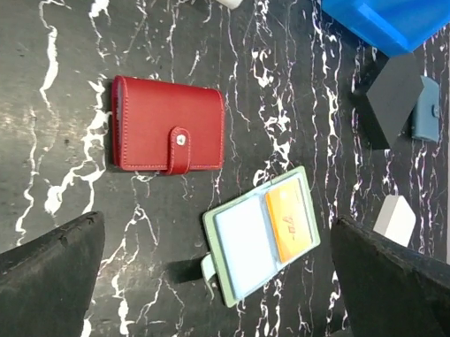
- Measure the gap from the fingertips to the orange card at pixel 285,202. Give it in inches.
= 11.7
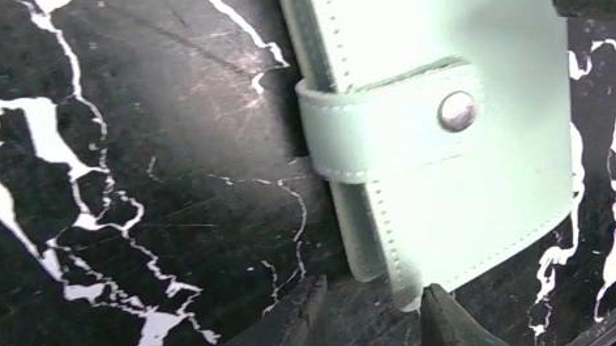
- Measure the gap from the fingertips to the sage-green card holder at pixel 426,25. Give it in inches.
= 2.7
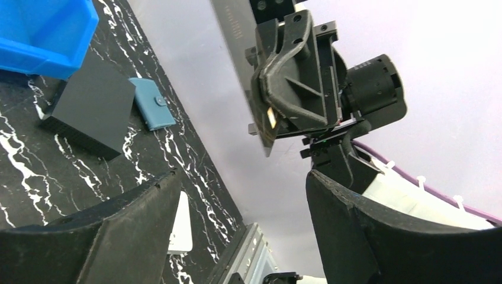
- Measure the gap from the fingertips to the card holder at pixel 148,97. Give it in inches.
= 16.1
